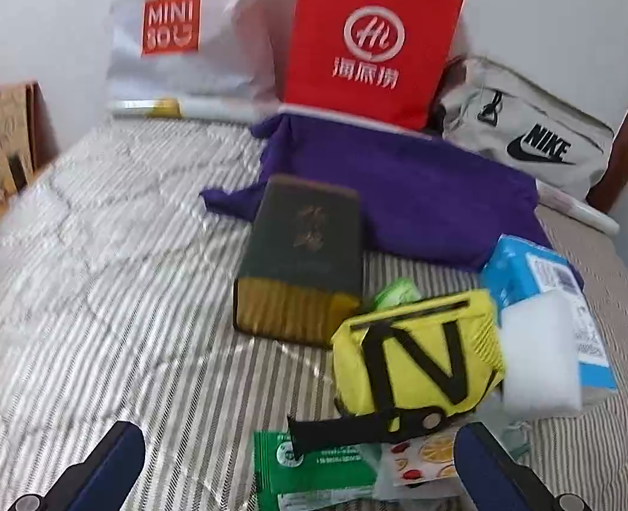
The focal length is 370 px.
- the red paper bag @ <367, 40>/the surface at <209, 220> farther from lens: the red paper bag @ <367, 40>
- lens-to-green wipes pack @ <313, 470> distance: 0.19 m
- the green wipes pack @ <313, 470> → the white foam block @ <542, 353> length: 0.17 m
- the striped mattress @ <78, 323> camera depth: 0.24 m
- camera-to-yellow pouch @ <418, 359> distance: 0.21 m
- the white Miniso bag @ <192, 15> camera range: 0.40 m
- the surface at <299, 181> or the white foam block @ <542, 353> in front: the white foam block @ <542, 353>
